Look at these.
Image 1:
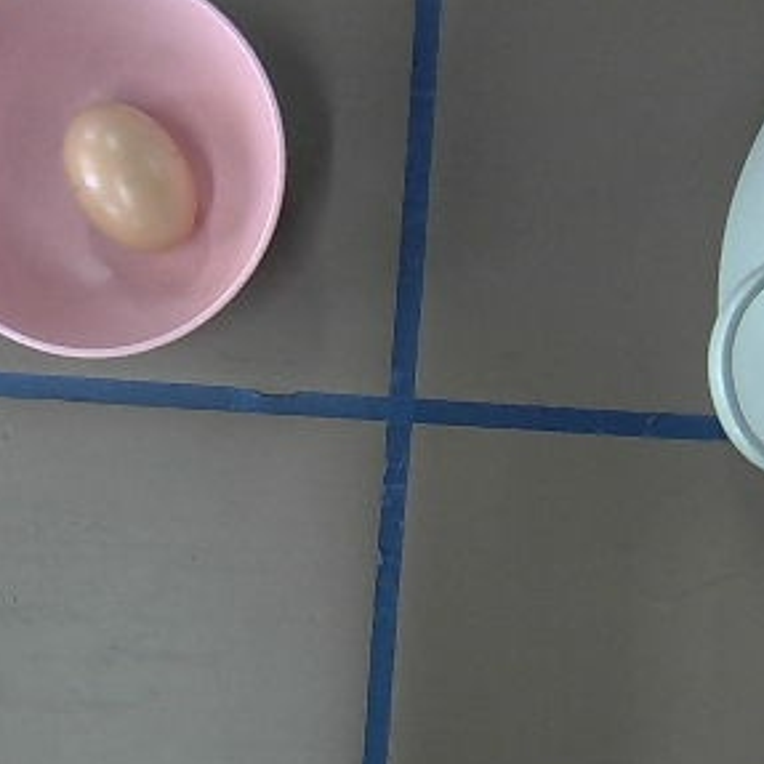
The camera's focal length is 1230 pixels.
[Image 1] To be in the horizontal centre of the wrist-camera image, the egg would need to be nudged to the right.
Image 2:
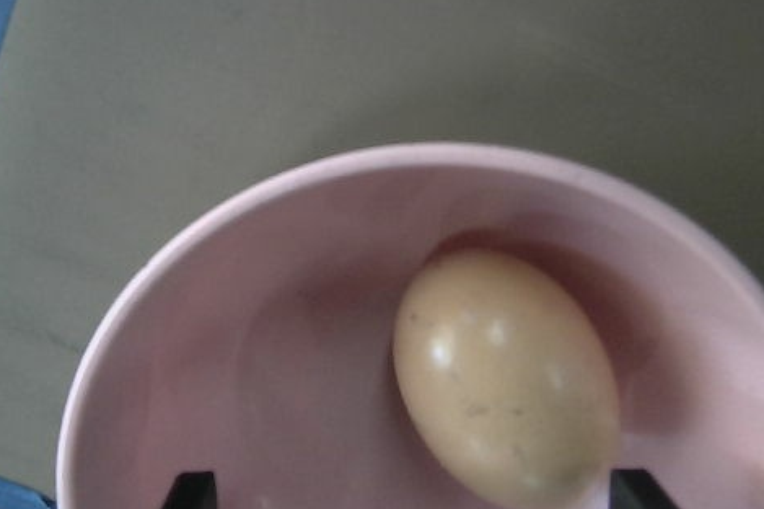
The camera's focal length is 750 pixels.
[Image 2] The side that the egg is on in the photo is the right.
